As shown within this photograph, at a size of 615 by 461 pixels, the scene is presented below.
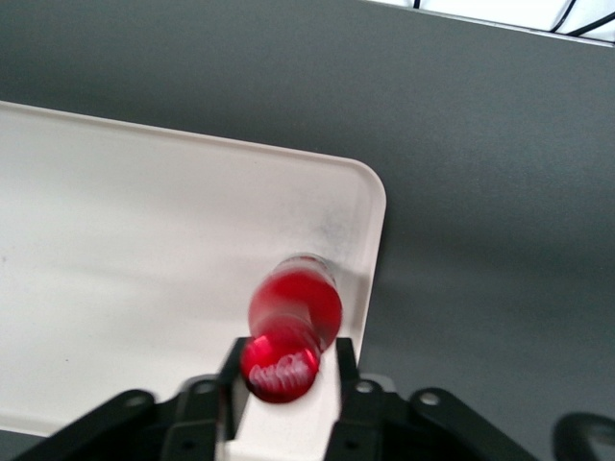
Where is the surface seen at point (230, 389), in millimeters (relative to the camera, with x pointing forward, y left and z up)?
(114, 25, -49)

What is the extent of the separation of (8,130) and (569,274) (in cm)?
48.6

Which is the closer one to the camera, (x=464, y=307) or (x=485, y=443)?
(x=485, y=443)

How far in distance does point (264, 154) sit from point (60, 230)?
183 mm

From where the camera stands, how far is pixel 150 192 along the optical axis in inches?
12.08

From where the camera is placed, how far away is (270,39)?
0.30 m

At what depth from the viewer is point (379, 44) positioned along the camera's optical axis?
306mm

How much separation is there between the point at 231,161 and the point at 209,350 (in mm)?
158

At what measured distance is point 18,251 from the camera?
1.009 ft

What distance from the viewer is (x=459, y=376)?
311 mm

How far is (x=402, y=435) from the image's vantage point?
0.316 ft

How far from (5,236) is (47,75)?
0.458 ft

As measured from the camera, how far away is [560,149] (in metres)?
0.31

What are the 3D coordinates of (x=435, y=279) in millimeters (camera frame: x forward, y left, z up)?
(310, -104, -40)

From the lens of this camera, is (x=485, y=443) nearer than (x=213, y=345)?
Yes

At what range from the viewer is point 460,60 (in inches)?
12.06

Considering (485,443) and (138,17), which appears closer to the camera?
(485,443)

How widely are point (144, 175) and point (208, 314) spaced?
12.7 cm

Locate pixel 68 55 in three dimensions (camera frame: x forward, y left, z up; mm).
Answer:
(305, 202, 146)

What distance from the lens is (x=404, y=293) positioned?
1.017 feet

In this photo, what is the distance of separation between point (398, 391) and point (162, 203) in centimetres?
25.3
